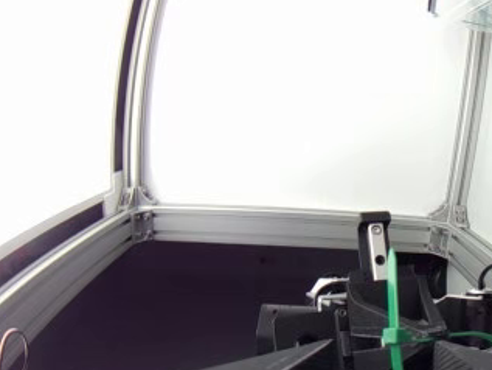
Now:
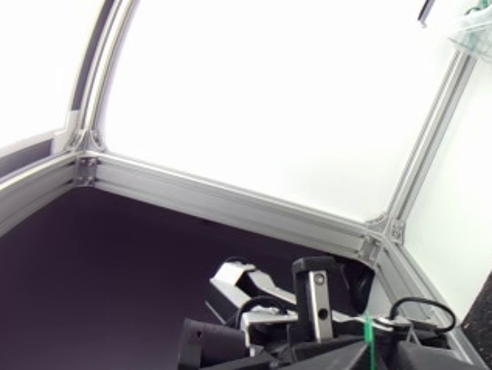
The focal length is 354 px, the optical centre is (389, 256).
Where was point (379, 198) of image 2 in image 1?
[435, 188]
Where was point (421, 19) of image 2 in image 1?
[431, 9]
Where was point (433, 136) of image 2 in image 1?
[471, 117]
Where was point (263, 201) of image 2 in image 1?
[325, 215]
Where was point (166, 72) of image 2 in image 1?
[200, 115]
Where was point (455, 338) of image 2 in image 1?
out of view
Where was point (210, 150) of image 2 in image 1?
[261, 179]
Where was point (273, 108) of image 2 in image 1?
[313, 126]
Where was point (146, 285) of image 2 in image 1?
[218, 330]
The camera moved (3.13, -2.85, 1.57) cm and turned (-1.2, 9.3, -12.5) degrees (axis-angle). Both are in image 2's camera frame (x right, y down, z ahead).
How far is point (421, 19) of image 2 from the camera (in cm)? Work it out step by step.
In image 1: (431, 9)
Lens distortion: too large to triangulate
Depth by eye ≈ 52.6 cm
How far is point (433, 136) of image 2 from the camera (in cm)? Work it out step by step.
In image 1: (471, 117)
Lens distortion: too large to triangulate
Depth by eye ≈ 73.6 cm
